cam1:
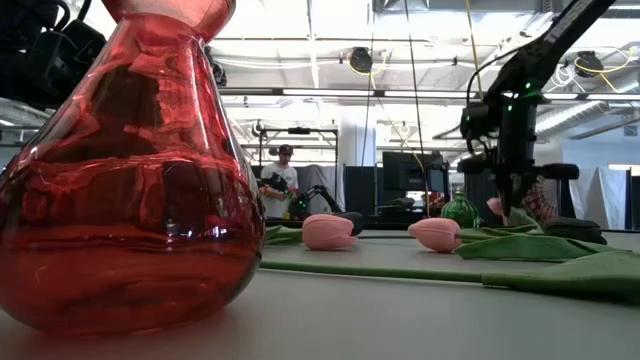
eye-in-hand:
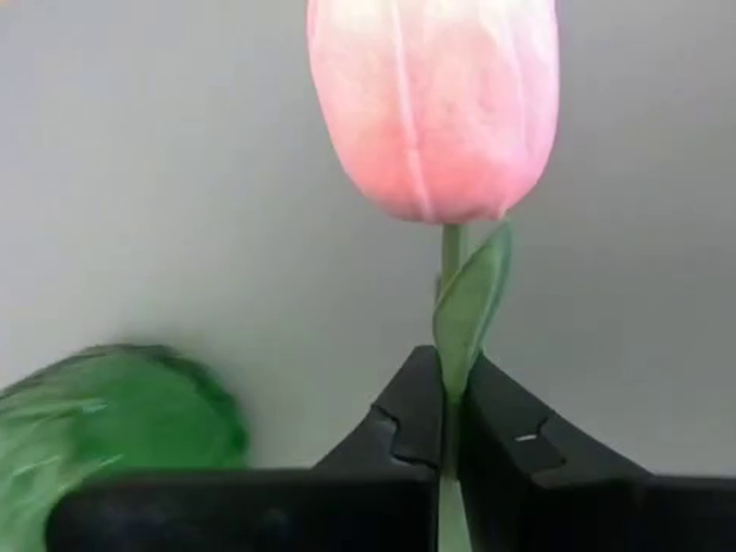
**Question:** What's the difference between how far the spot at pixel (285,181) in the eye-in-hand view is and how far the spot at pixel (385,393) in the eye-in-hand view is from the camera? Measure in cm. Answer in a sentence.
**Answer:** With the spot at pixel (385,393) in the eye-in-hand view set to zero depth, the spot at pixel (285,181) in the eye-in-hand view sits at 5.8 centimetres.

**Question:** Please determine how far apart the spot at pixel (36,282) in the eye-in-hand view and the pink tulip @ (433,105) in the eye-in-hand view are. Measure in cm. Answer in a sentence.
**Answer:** As the crow flies, the spot at pixel (36,282) in the eye-in-hand view to the pink tulip @ (433,105) in the eye-in-hand view is 14.0 centimetres.

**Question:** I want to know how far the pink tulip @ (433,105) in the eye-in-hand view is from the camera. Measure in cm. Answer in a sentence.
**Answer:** Looking through the camera, the pink tulip @ (433,105) in the eye-in-hand view is about 7.8 centimetres away.

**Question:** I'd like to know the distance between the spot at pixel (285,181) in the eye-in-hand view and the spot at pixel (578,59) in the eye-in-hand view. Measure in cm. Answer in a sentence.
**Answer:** Between the spot at pixel (285,181) in the eye-in-hand view and the spot at pixel (578,59) in the eye-in-hand view, the distance is 8.1 centimetres.

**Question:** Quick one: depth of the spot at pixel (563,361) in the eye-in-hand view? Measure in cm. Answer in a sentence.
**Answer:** The distance between the camera and the spot at pixel (563,361) in the eye-in-hand view comes out to 13.7 centimetres.

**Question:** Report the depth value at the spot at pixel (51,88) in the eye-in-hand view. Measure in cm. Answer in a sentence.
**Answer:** The camera depth at the spot at pixel (51,88) in the eye-in-hand view is 14.3 centimetres.

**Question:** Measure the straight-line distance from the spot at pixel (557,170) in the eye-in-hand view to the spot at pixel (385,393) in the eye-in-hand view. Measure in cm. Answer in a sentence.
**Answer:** The distance separating the spot at pixel (557,170) in the eye-in-hand view and the spot at pixel (385,393) in the eye-in-hand view is roughly 7.9 centimetres.

